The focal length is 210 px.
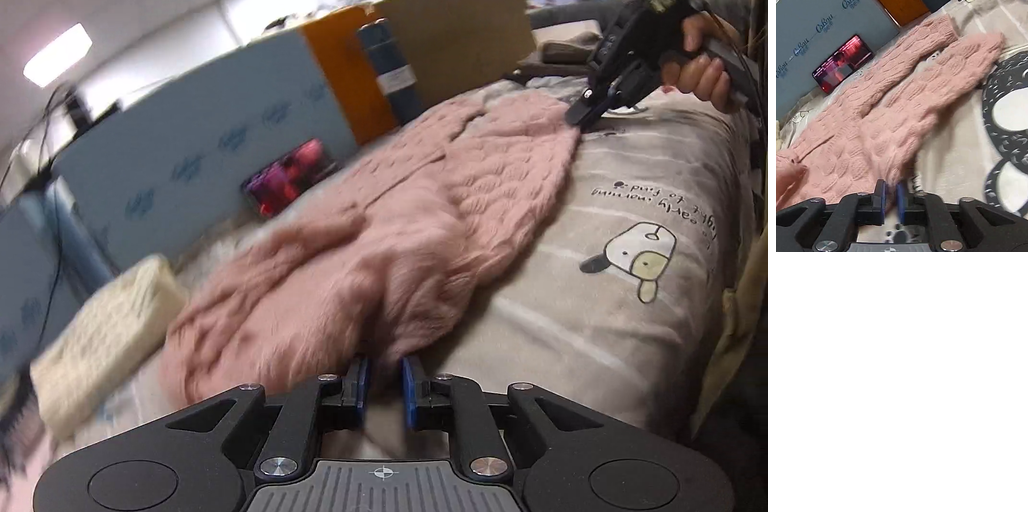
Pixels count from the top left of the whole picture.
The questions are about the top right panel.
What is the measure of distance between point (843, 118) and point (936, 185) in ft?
0.665

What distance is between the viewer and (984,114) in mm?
168

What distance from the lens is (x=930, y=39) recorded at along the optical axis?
0.290 metres

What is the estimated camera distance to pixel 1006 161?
0.429 feet

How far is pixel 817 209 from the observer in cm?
7.7

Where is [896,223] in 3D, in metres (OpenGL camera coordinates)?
(-0.004, -0.074, -0.150)

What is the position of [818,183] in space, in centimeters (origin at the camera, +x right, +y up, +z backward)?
(-10.3, -7.2, -24.1)

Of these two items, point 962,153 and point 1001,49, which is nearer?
point 962,153

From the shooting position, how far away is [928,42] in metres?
0.289

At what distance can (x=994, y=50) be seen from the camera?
7.70 inches

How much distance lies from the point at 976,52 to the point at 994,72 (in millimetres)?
32

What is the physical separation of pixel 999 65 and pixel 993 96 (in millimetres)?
43

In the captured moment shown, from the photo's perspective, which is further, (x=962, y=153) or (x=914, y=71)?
(x=914, y=71)

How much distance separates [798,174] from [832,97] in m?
0.189

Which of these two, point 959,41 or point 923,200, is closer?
point 923,200

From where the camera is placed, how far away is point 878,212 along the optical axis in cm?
8.7

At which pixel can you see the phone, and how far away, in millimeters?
(843, 64), 497 millimeters

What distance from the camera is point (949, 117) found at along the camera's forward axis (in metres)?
0.189
